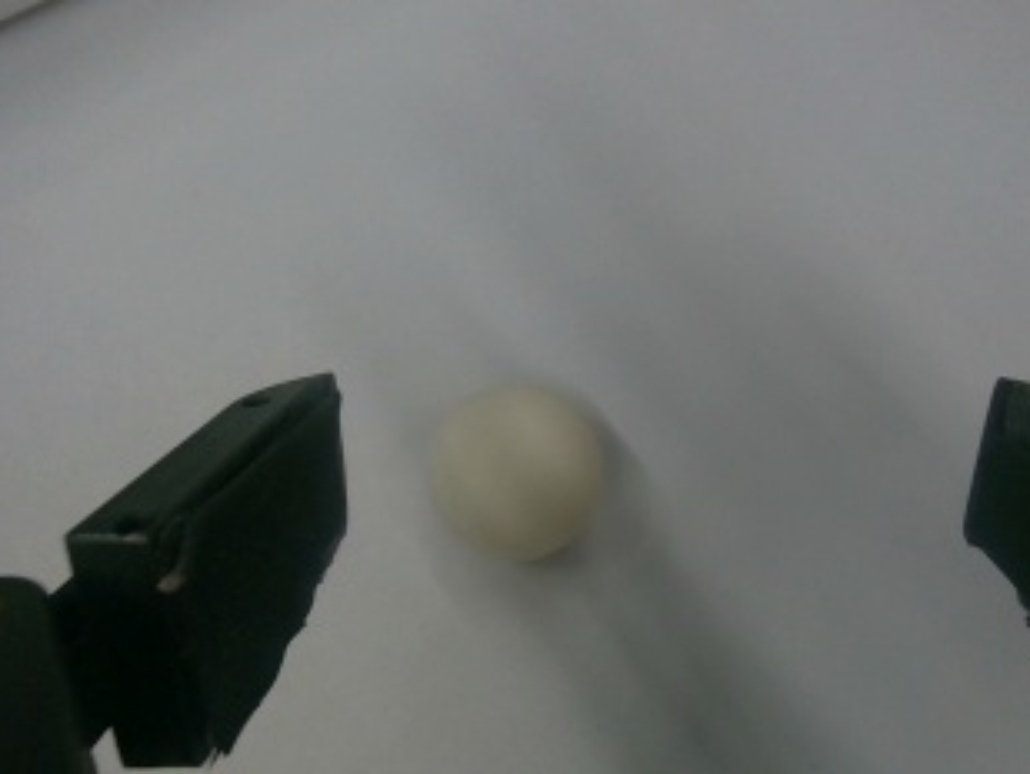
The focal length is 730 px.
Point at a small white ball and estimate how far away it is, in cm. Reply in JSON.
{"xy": [521, 472], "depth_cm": 15.1}
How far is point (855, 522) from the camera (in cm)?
18.7
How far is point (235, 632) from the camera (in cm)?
6.7
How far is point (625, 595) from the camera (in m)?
0.179
